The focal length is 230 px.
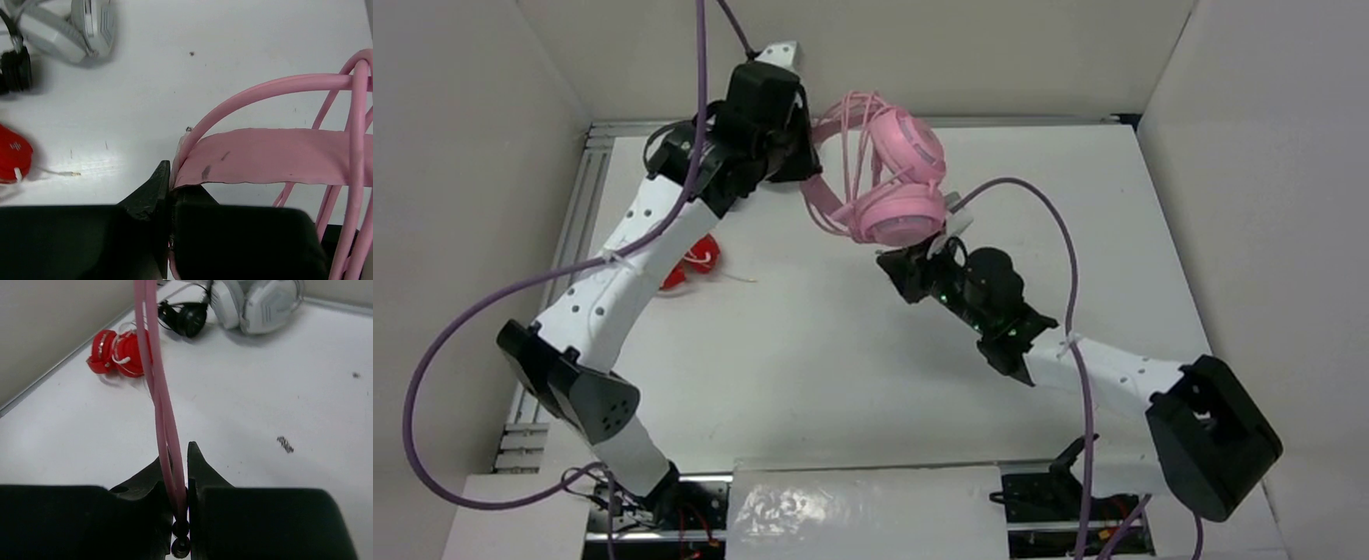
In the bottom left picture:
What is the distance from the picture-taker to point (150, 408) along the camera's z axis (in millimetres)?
427

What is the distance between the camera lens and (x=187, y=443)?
366mm

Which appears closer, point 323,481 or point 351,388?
point 323,481

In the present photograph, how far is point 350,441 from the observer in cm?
30.4

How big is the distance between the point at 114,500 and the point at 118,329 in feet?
2.166

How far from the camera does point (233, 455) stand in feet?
1.099

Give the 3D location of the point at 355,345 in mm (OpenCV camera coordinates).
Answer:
(283, -126, 390)

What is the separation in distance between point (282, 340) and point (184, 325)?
0.648 ft

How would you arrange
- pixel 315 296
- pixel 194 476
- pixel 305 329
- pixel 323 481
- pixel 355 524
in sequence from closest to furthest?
pixel 194 476, pixel 355 524, pixel 323 481, pixel 305 329, pixel 315 296

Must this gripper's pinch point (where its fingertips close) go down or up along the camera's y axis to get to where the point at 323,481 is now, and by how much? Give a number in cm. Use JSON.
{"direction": "down", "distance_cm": 6.0}

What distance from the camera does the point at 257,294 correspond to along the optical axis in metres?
0.396

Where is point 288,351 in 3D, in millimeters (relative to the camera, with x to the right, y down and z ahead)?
(180, -124, 421)

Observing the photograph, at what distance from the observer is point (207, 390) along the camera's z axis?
1.368ft

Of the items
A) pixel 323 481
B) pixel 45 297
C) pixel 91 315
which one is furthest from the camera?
pixel 91 315

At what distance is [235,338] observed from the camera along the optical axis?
0.478 m

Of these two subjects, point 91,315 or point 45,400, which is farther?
point 91,315

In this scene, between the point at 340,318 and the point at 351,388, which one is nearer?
the point at 351,388

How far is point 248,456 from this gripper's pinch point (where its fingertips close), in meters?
0.203

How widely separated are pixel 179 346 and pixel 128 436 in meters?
0.232

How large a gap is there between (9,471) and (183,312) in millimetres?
456

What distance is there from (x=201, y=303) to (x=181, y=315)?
0.158ft

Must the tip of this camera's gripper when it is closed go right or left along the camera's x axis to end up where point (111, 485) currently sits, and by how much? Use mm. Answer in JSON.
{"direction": "left", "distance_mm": 121}

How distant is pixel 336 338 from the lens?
411mm

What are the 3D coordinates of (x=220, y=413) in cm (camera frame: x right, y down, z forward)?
(4.8, -0.7, 38.1)

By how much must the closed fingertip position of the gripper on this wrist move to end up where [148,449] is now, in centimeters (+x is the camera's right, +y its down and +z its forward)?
(-6.5, 3.2, 22.8)

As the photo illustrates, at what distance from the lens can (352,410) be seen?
1.072 ft

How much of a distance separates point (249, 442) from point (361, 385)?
0.635ft
